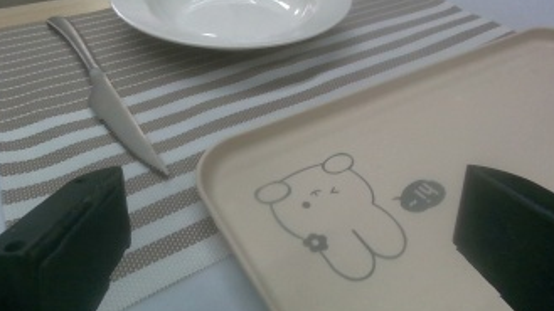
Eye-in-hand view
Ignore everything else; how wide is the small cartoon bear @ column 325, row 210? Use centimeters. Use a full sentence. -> The small cartoon bear @ column 325, row 210 is roughly 7.0 cm across.
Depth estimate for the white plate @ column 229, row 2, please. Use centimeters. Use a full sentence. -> The camera is separated from the white plate @ column 229, row 2 by 36.0 cm.
